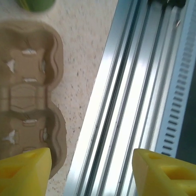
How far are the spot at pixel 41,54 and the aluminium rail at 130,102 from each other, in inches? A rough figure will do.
7 in
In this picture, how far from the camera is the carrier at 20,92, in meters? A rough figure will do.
0.20 m
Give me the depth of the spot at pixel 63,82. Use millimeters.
254 mm
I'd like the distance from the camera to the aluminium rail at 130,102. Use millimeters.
275 mm
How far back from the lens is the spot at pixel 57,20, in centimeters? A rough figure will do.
26 cm
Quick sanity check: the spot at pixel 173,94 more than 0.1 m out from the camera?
yes
